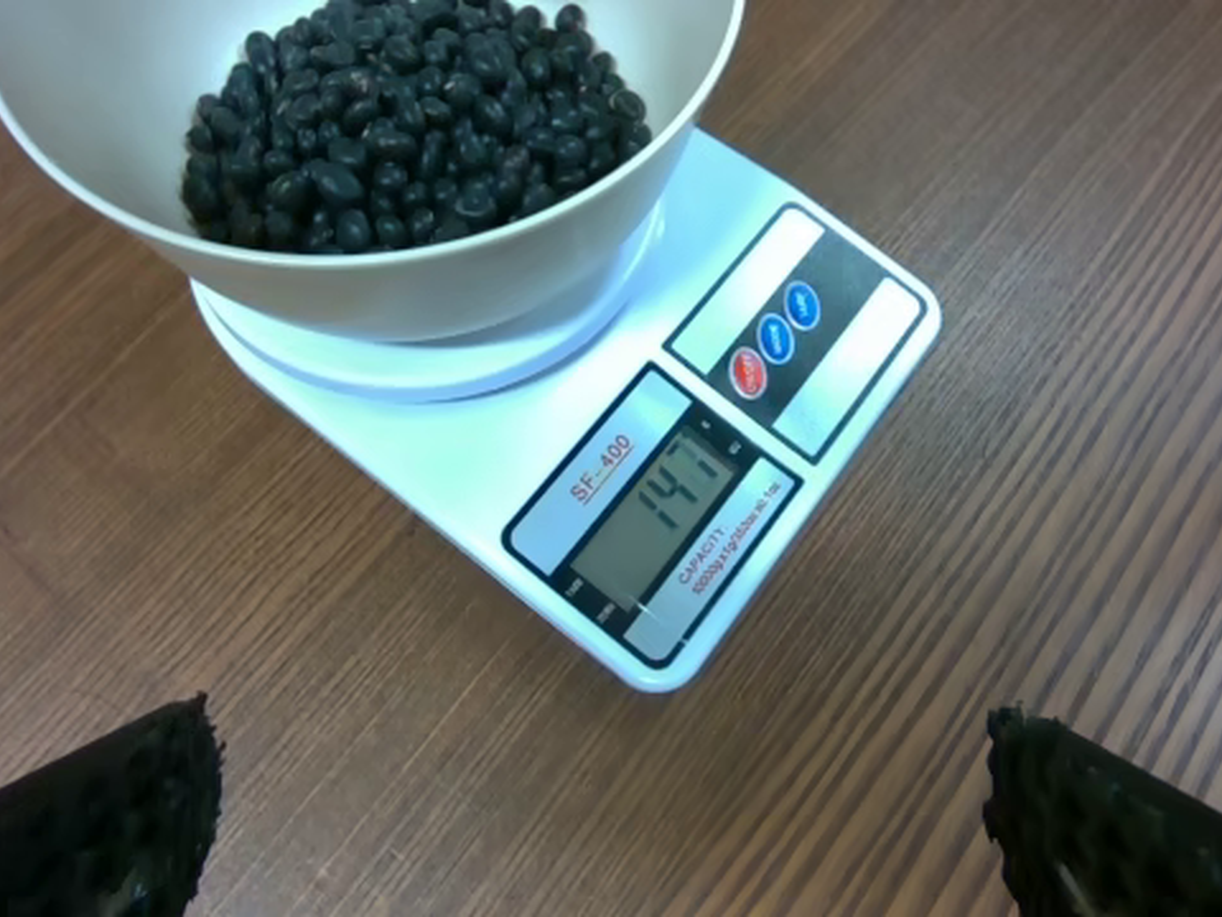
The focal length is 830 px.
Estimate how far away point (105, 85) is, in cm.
20.6
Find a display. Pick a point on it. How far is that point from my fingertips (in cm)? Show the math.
Where the fingertips would meet: at (612, 753), depth ≈ 9.5 cm
Display: at (660, 510), depth ≈ 22.6 cm
Ahead = object depth − fingertip depth = 22.6 − 9.5 = 13.1 cm
Right of the fingertips ≈ 1.2 cm
Down from the fingertips ≈ -2.0 cm
Total distance = √(ahead² + right² + down²) = √(13.1² + 1.2² + (-2.0)²) = 13.3 cm
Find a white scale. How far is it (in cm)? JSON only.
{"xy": [614, 441], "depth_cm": 23.0}
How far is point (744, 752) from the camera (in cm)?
22.4
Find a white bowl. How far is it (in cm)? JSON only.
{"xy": [100, 67], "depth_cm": 20.5}
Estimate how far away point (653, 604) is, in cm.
21.8
